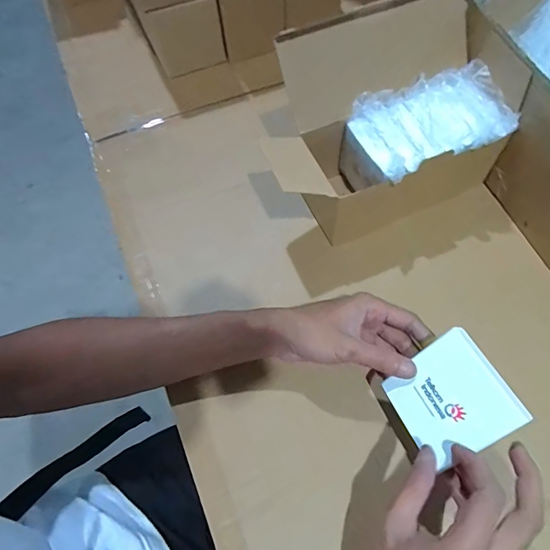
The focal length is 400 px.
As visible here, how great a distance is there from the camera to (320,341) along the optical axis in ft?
1.162

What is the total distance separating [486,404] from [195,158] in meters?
0.445

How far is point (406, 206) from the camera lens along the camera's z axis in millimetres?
514

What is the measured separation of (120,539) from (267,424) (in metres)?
0.181

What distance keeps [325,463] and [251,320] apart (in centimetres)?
15.5

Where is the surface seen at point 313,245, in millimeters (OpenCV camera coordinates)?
(46, -35, 474)

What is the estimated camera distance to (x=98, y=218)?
1.525 metres

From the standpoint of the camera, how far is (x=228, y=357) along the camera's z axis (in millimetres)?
378

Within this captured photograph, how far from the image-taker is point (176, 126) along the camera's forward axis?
1.876 feet

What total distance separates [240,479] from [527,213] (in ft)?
1.384

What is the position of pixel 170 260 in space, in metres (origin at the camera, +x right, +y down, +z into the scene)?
(-0.120, -0.017, 0.477)

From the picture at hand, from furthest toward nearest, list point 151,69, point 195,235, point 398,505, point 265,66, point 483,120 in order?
point 151,69 > point 265,66 > point 195,235 > point 483,120 > point 398,505

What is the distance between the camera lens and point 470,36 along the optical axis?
0.428 meters

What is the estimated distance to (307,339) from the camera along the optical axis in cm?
35.4

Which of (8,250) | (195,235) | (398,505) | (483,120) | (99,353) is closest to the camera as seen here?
(398,505)

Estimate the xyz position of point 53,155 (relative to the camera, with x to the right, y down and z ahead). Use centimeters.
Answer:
(-84.7, -46.0, 162.3)

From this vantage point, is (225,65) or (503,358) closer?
(503,358)

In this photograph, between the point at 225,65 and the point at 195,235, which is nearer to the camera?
the point at 195,235

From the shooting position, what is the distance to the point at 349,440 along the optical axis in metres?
0.382

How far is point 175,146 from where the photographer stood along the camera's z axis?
558 millimetres

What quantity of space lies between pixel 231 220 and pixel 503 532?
40.0 centimetres
